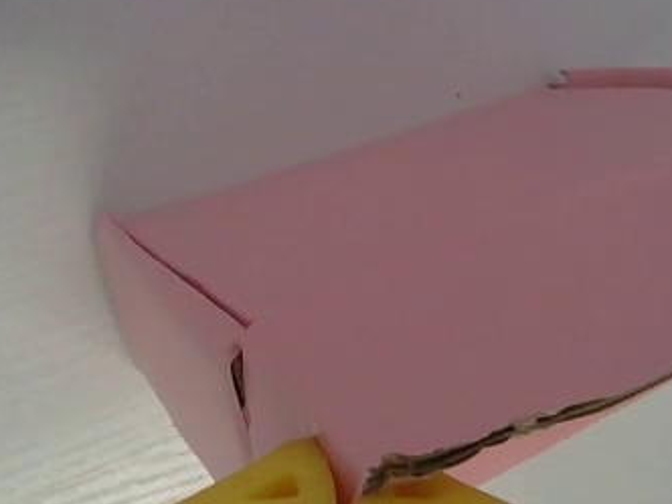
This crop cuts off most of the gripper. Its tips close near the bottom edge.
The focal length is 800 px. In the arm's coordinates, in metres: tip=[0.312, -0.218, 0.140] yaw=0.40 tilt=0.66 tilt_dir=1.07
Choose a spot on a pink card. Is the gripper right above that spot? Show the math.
Pink card: pixel (569, 237)
Going straight down, the gripper lands at: (236, 404)
Gap right in the image: about 0.042 m
Gap up in the image: about 0.027 m
Image right, in the arm's axes = (cos(yaw), sin(yaw)) = (cos(0.40), sin(0.40)) = (0.921, 0.389)
Image up, in the arm's axes = (-sin(yaw), cos(yaw)) = (-0.389, 0.921)
Move = gap right * image right + gap up * image up = 0.042 * (0.921, 0.389) + 0.027 * (-0.389, 0.921) = (0.028, 0.041) m
Goal = tip + move = (0.312, -0.218) + (0.028, 0.041) = (0.340, -0.177) m
Length of the move = sqrt(0.028^2 + 0.041^2) = 0.050 m
Lined up (within 0.02 m)? 0.050 >= 0.02, so no
